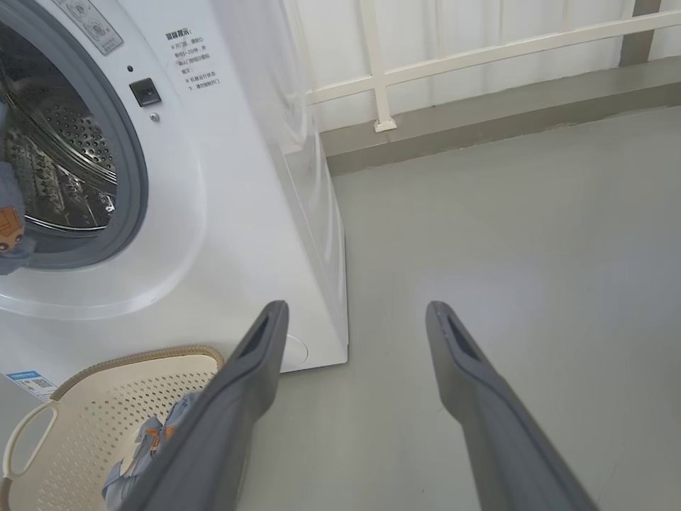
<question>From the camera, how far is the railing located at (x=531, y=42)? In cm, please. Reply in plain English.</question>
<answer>About 99.6 cm from the camera.</answer>
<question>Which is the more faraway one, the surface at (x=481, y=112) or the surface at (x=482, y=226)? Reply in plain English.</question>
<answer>I'd go with the surface at (x=481, y=112).</answer>
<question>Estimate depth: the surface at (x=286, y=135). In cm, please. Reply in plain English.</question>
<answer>Somewhere near 42.0 cm.</answer>
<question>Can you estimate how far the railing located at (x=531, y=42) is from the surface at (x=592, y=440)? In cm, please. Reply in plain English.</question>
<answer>About 106.0 cm, straight-line.</answer>
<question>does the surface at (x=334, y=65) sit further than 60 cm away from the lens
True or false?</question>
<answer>True</answer>
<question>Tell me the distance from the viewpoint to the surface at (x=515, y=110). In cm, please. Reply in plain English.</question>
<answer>103.4 cm or so.</answer>
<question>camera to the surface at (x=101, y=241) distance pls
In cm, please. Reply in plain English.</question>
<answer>I'd estimate 42.5 cm.</answer>
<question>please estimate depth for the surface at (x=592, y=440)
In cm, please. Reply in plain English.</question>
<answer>The surface at (x=592, y=440) sits about 40.5 cm away.</answer>
